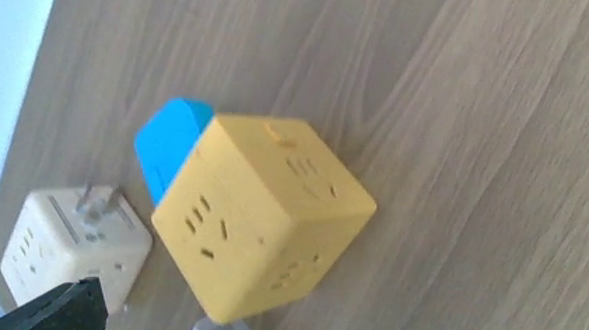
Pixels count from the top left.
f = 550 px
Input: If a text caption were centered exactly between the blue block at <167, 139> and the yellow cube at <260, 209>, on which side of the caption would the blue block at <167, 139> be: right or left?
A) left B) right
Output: A
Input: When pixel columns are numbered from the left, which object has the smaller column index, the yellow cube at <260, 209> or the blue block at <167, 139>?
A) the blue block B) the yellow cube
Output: A
